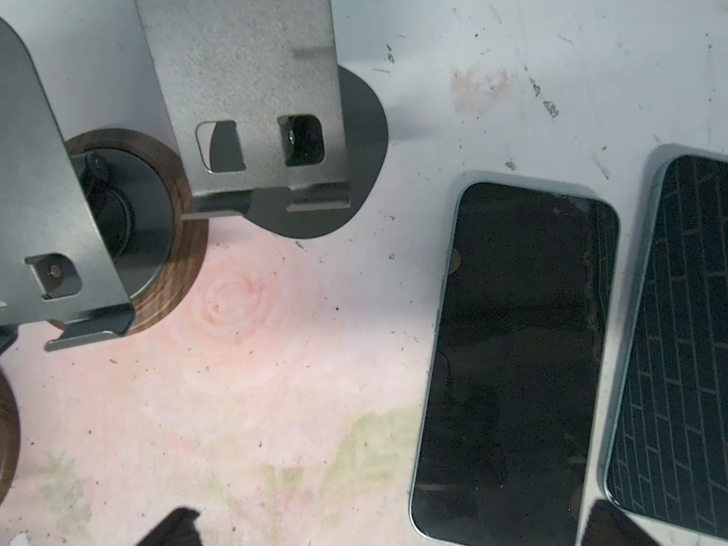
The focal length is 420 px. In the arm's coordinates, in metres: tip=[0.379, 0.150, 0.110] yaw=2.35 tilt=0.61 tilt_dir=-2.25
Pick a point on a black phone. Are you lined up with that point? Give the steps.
Black phone: pixel (519, 344)
Going straight down, the gripper lands at: (398, 434)
Error right in the picture ≈ 0.054 m
Error up in the picture ≈ 0.037 m
Picture right, in the arm's axes = (cos(yaw), sin(yaw)) = (cos(2.35), sin(2.35)) = (-0.703, 0.711)
Picture up, in the arm's axes = (-sin(yaw), cos(yaw)) = (-0.711, -0.703)
Move = error right × picture right + error up × picture up = 0.054 × (-0.703, 0.711) + 0.037 × (-0.711, -0.703) = (-0.064, 0.012) m
Goal = tip + move = (0.379, 0.150) + (-0.064, 0.012) = (0.315, 0.162) m
Length of the move = √((-0.064)² + 0.012²) = 0.065 m
Lined up (within 0.02 m)? 0.065 ≥ 0.02, so no
